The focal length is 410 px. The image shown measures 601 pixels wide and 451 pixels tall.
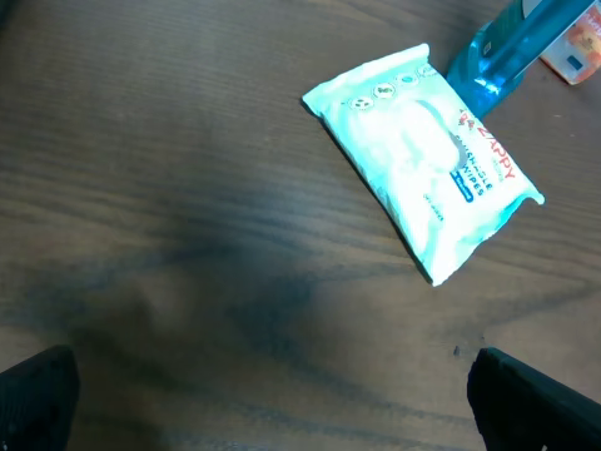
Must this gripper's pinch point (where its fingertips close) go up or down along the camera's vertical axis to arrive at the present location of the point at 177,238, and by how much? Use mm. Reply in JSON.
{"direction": "up", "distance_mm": 28}

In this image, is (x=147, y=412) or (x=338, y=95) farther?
(x=338, y=95)

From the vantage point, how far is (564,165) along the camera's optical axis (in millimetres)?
290

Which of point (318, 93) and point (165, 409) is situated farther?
point (318, 93)

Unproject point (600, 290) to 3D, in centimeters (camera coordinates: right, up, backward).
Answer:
(17.9, -3.9, -25.5)

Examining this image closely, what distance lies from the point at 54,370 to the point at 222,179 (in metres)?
0.140

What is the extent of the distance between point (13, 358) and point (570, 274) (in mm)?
294

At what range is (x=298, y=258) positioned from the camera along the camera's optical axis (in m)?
0.206

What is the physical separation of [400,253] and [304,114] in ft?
0.322

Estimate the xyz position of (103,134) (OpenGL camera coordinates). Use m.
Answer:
(-0.102, 0.047, -0.202)

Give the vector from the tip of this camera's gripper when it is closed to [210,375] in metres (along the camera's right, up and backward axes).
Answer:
(-0.031, -0.031, -0.079)

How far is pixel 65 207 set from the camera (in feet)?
0.598

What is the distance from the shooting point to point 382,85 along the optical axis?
23.2cm

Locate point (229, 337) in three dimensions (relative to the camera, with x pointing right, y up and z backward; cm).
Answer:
(-3.2, -5.1, -18.2)

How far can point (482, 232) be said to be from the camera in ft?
0.721

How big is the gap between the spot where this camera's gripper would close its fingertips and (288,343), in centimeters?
9.6

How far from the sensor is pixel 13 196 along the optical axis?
0.177 metres

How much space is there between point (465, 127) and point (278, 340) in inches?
5.82

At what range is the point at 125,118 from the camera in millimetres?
209

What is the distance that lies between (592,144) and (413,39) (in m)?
0.151

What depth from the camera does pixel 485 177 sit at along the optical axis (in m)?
0.217

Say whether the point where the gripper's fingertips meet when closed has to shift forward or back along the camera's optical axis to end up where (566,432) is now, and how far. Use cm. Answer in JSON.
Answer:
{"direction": "back", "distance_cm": 2.7}

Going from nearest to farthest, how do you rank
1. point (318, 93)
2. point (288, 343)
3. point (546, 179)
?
point (288, 343)
point (318, 93)
point (546, 179)

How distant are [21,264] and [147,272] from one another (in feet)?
0.174

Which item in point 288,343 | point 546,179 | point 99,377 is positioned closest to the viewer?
point 99,377

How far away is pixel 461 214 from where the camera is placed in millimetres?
214

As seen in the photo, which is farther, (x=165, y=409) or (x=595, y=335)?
(x=595, y=335)
